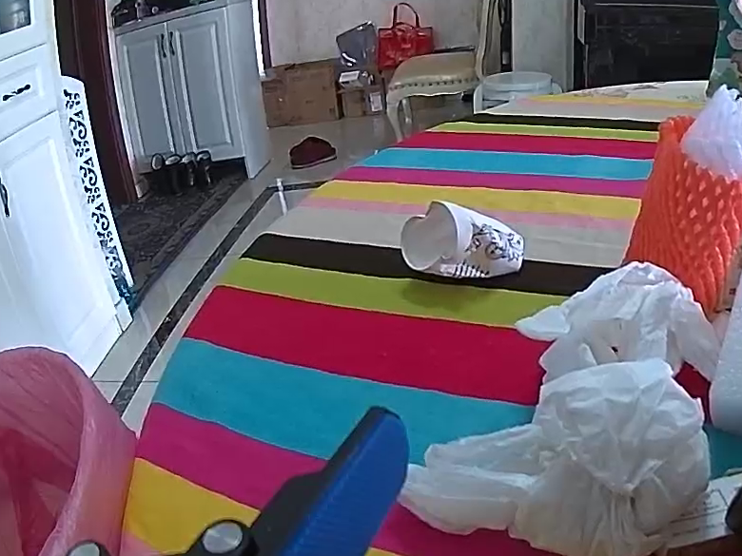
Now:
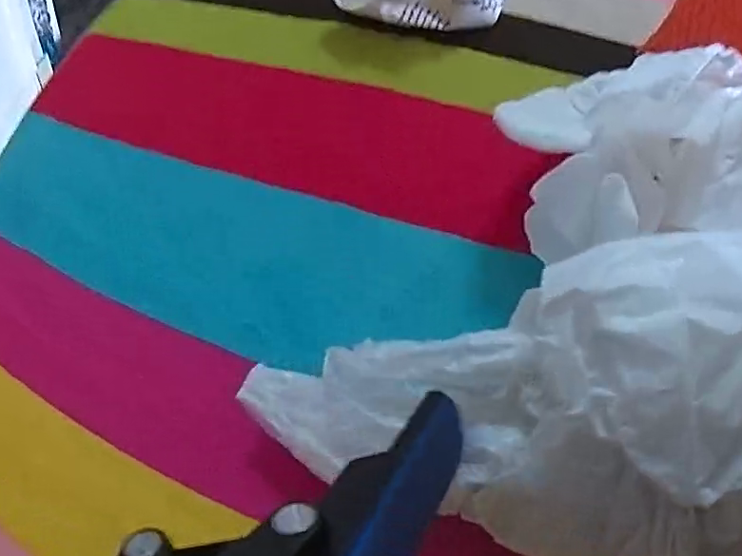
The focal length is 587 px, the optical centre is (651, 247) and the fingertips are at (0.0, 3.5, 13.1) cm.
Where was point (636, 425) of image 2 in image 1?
[590, 452]
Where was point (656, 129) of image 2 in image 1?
[604, 317]
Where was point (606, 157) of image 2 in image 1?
[578, 336]
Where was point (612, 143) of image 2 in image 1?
[581, 329]
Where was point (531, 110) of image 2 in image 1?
[538, 319]
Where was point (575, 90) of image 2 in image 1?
[565, 304]
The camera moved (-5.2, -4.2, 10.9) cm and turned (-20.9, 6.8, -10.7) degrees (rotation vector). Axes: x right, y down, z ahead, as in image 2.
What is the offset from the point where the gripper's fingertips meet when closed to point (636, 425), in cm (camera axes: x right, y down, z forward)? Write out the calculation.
Match in image 1: (590, 452)
Lens distortion: small
Corrected for the turn = (590, 452) rotated by (20.9, -6.8, 10.7) degrees = (507, 212)
Shift in y = 212 - 425 = -213 px
Pixels from centre = 212 - 247 = -35 px
Depth = (focal length × move down - pixels from centre × move ahead) / shift = (587 × (-4.2) - (-35) × 10.9) / (-213) = (-2465.4 - (-381.5)) / (-213) = -2083.9 / (-213) = 9.8 cm
Right of the camera = (x - centre x) × depth / focal length = (636 - 651) × 9.8 / 587 = -0.3 cm
Down from the camera = (y - centre y) × depth / focal length = (425 - 247) × 9.8 / 587 = 3.0 cm
From the fingertips = (right, down, depth) - fingertips = (-0.3, 3.0, 9.8) - (0.0, 3.5, 13.1) = (-0.3, -0.5, -3.3) cm
Between the fingers? maybe
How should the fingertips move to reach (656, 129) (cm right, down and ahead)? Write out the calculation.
Match in image 1: (604, 317)
Lens distortion: small
Corrected for the turn = (604, 317) rotated by (20.9, -6.8, 10.7) degrees = (538, 82)
Shift in x = 538 - 656 = -118 px
Pixels from centre = 538 - 651 = -113 px
Depth = (focal length × move right - pixels from centre × move ahead) / shift = (587 × (-5.2) - (-113) × 10.9) / (-118) = (-3052.4 - (-1231.7)) / (-118) = -1820.7 / (-118) = 15.4 cm
Right of the camera = (x - centre x) × depth / focal length = (656 - 651) × 15.4 / 587 = 0.1 cm
Down from the camera = (y - centre y) × depth / focal length = (129 - 247) × 15.4 / 587 = -3.1 cm
From the fingertips = (right, down, depth) - fingertips = (0.1, -3.1, 15.4) - (0.0, 3.5, 13.1) = (0.1, -6.6, 2.3) cm
Between the fingers? no
